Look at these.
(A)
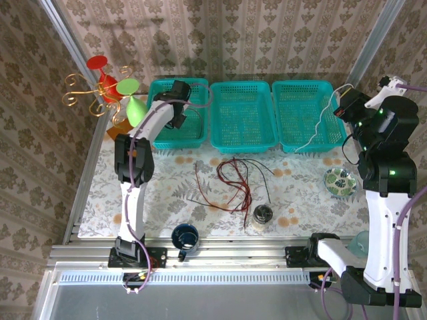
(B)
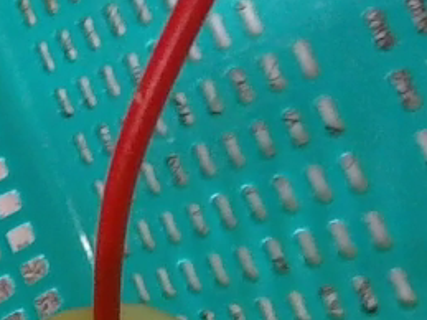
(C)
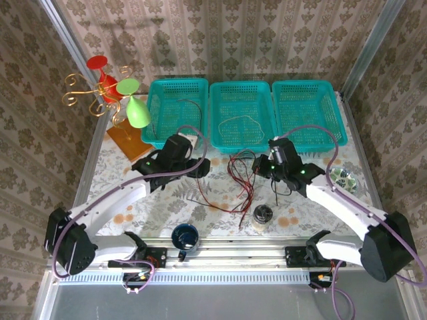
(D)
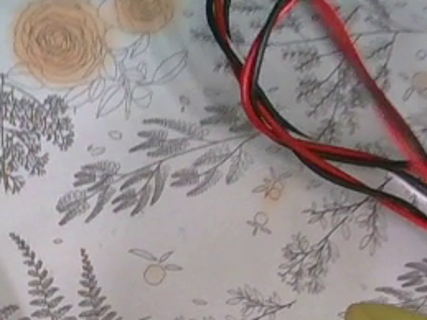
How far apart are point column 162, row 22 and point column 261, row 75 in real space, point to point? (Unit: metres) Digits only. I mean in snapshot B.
0.031
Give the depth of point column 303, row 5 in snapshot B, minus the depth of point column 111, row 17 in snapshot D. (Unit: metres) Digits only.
-0.112
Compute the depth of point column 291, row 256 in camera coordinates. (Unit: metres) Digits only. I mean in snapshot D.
0.284
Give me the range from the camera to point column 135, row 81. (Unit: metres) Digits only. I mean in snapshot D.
0.271
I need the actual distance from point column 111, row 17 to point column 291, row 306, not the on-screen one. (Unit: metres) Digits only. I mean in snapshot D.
0.143
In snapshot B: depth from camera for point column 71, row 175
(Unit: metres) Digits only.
0.193
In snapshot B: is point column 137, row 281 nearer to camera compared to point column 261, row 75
no
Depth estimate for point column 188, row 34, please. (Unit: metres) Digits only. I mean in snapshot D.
0.284
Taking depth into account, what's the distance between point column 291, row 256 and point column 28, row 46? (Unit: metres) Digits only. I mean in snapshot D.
0.141
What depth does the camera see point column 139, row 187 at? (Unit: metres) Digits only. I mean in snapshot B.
0.188
